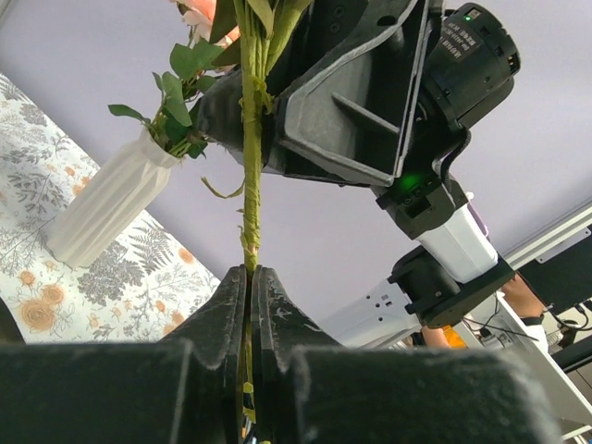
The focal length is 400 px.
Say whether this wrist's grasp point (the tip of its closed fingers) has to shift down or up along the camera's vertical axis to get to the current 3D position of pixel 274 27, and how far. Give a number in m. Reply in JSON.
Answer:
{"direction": "up", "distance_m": 0.084}

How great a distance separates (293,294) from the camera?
901 millimetres

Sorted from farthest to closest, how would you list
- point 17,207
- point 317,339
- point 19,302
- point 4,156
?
point 4,156 → point 17,207 → point 19,302 → point 317,339

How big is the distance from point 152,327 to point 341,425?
646 millimetres

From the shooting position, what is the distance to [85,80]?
29.67 inches

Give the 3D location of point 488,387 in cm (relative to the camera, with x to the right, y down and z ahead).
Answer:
(1.5, 1.3, 3.2)

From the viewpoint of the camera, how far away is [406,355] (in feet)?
0.110

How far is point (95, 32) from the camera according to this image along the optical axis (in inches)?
28.45

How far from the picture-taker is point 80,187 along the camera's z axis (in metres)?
0.694

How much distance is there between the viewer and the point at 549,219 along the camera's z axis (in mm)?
799

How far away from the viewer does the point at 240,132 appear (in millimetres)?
143

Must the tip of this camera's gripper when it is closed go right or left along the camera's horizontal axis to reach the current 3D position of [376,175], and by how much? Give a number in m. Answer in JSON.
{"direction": "right", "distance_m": 0.049}

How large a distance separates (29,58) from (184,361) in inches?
37.05

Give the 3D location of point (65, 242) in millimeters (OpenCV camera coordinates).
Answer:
(-333, 30, 542)

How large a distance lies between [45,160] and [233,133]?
677mm

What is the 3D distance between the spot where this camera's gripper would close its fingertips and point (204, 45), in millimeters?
343

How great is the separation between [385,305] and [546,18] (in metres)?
0.546

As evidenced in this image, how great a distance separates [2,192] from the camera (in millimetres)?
544

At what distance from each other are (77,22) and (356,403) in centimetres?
89.6

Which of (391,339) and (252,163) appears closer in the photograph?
(252,163)

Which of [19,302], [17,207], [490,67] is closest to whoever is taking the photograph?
[490,67]

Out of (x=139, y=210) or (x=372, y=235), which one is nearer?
(x=139, y=210)

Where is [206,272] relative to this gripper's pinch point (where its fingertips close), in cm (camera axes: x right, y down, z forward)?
(-17.7, 8.8, 69.4)

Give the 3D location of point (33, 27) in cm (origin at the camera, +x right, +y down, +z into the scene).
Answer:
(-50.7, -37.7, 72.2)

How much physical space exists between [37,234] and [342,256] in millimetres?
574

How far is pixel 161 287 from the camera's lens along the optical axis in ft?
2.278

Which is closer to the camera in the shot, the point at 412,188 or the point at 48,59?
the point at 412,188
